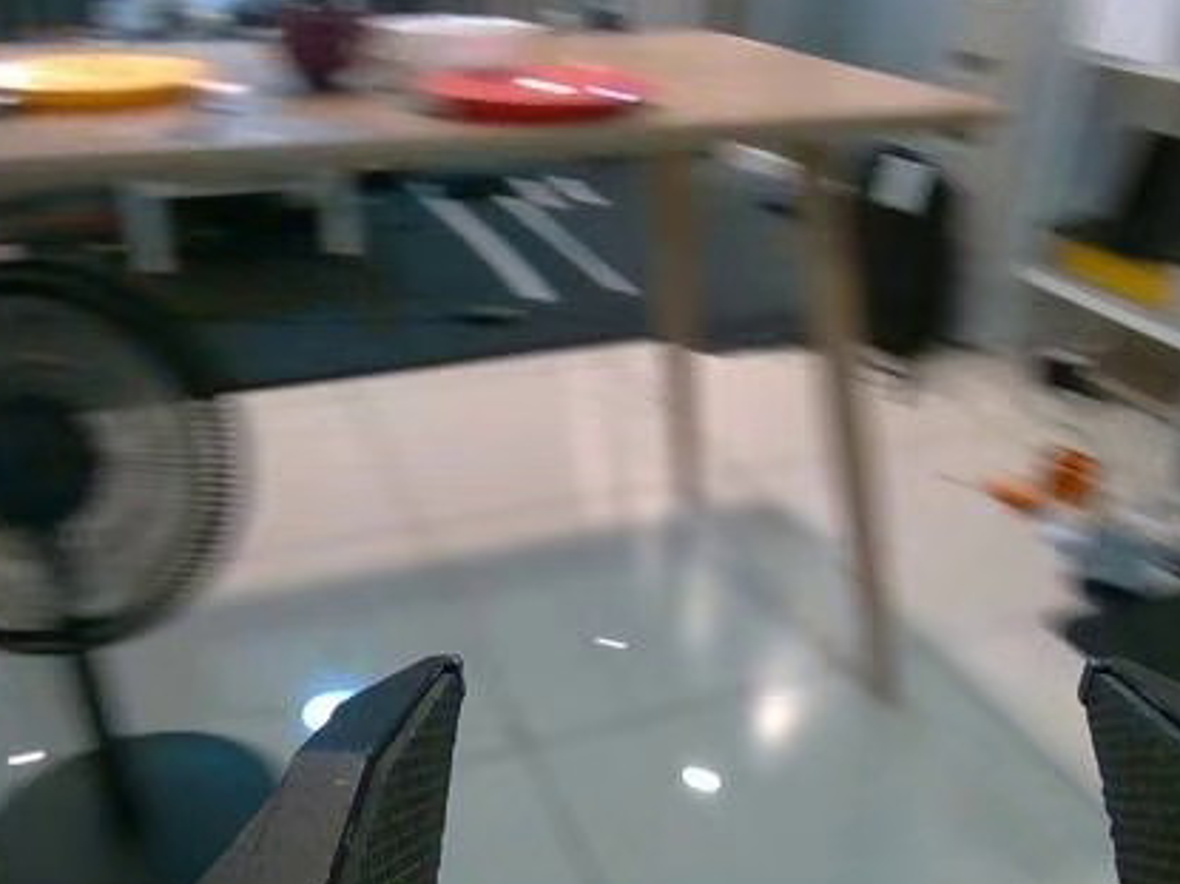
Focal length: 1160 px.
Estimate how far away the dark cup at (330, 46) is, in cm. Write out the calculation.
Physical size ≈ 6.2 cm
Endpoints: (285, 46), (356, 46)
Size in the image = 356 - 285 = 71 px
Distance = focal length × physical size / size in the image = 1160 × 6.2 / 71 = 101.3 cm
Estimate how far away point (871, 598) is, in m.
1.326
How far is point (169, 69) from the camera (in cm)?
101.1
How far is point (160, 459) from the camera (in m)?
0.984
